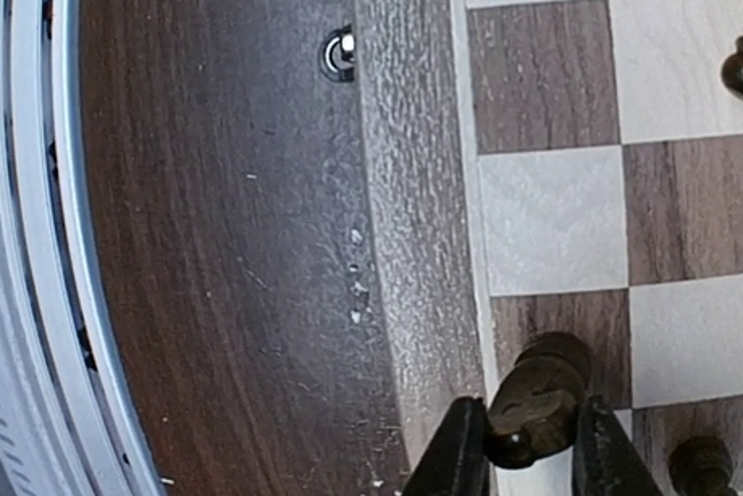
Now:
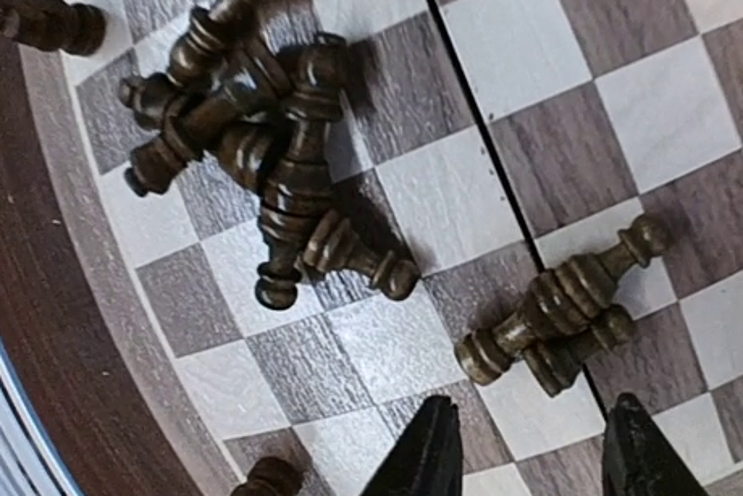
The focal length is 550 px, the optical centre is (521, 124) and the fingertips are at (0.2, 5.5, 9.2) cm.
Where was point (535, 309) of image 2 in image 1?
out of view
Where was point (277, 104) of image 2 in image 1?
out of view
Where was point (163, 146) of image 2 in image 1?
out of view
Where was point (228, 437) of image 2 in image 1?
[506, 292]
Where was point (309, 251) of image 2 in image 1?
out of view
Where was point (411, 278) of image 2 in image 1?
out of view
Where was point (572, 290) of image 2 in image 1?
out of view
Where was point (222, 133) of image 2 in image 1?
out of view
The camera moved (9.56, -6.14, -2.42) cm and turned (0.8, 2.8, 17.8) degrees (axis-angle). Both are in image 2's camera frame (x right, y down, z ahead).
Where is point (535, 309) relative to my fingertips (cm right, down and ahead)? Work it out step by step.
In image 1: out of view, so can't triangulate
Depth by eye ≈ 12.0 cm
Right of the camera ≈ 0.3 cm
Down from the camera ≈ 4.2 cm
From the fingertips = (right, down, depth) - fingertips = (0.3, 4.2, 12.0) - (0.2, 5.5, 9.2) = (0.1, -1.3, 2.8) cm
Would closing now pinch that exact spot? no
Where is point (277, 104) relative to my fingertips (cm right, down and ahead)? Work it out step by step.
In image 1: out of view, so can't triangulate
Depth by eye ≈ 12.3 cm
Right of the camera ≈ -5.9 cm
Down from the camera ≈ -0.5 cm
From the fingertips = (right, down, depth) - fingertips = (-5.9, -0.5, 12.3) - (0.2, 5.5, 9.2) = (-6.1, -6.0, 3.1) cm
Would closing now pinch that exact spot? no
